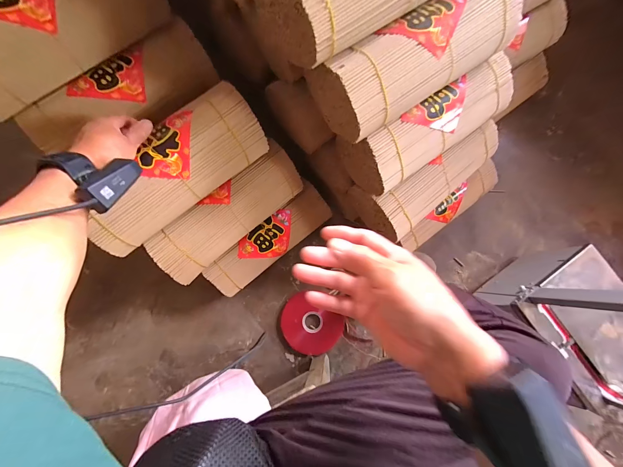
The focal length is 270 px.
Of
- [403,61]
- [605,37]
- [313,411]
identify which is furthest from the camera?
[605,37]

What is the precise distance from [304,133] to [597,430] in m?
1.07

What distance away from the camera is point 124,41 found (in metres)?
0.45

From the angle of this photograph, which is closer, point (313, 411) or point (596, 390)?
point (313, 411)

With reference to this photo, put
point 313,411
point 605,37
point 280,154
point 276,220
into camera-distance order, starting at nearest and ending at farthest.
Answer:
point 313,411 → point 280,154 → point 276,220 → point 605,37

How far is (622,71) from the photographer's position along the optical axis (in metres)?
1.10

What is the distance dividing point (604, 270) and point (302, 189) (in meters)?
0.67

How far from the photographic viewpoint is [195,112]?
1.414 feet

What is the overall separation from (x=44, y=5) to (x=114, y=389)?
74.7cm

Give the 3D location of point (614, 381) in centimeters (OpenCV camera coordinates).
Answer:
(61.5, 30.0, 54.9)

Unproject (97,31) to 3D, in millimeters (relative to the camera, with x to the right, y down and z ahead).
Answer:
(-332, -313, 420)

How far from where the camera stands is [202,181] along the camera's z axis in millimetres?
452

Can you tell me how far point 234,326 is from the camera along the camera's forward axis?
0.68 metres

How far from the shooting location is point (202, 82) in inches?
20.06

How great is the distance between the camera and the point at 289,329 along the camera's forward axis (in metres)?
0.67

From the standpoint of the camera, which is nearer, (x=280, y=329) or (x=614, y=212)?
(x=280, y=329)

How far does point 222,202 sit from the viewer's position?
1.679ft

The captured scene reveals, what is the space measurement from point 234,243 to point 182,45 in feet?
1.23

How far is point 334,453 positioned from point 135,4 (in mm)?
662

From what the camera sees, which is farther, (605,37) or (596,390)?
(605,37)

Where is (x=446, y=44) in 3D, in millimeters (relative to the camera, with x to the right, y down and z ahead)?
(196, -274, 392)

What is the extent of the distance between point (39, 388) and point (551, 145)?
114.6cm

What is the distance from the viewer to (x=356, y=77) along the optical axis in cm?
36.8
